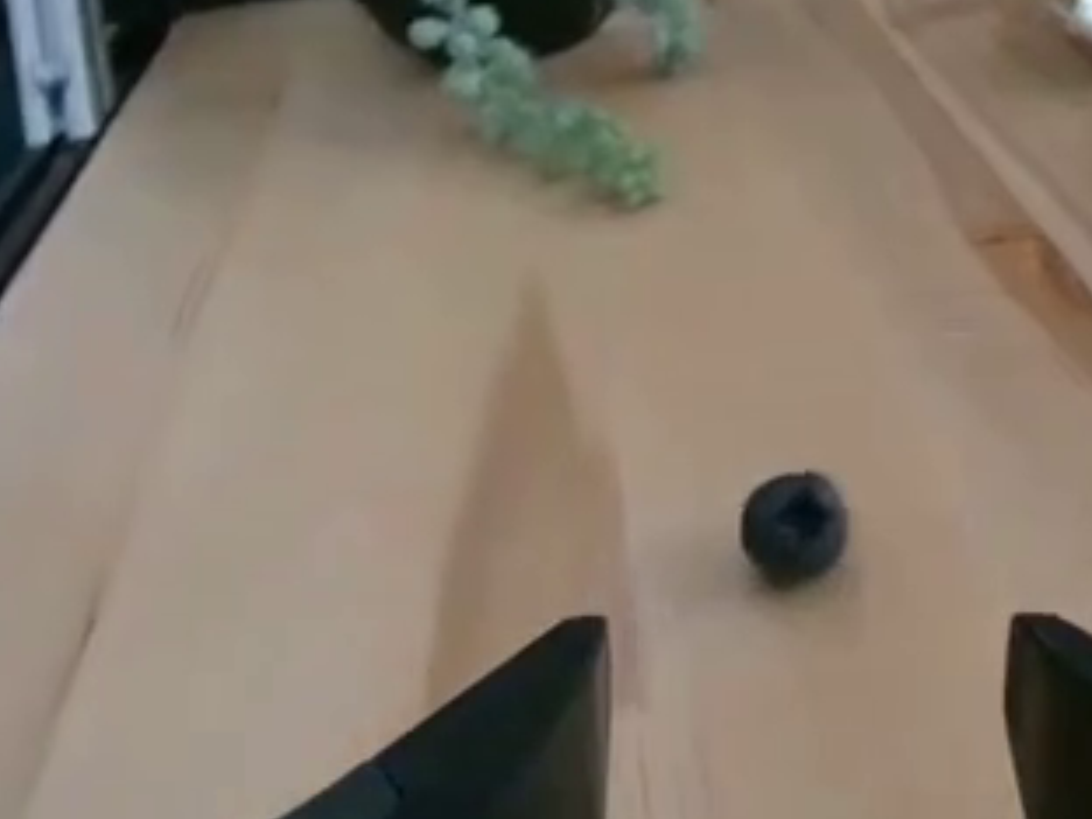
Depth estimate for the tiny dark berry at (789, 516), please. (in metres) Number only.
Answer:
0.160
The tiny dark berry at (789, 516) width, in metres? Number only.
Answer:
0.015
